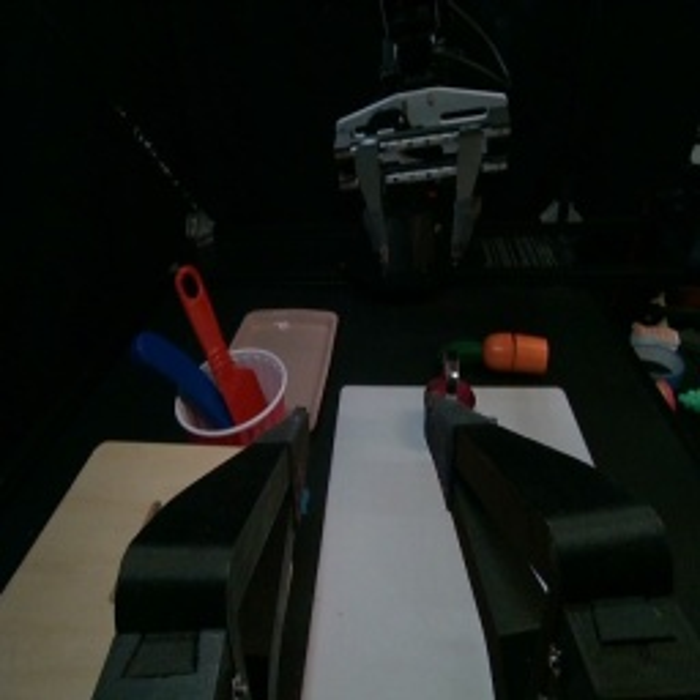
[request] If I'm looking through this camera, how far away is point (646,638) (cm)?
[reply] 6.7
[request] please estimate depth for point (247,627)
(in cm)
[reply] 10.1
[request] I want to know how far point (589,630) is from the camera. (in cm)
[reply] 6.8
